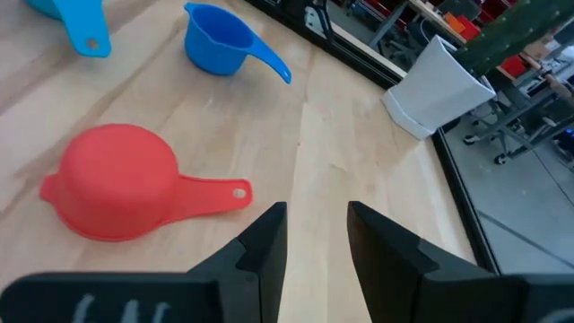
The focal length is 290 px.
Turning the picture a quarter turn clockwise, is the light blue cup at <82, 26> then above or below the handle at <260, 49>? above
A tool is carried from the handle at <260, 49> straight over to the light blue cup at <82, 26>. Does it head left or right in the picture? left
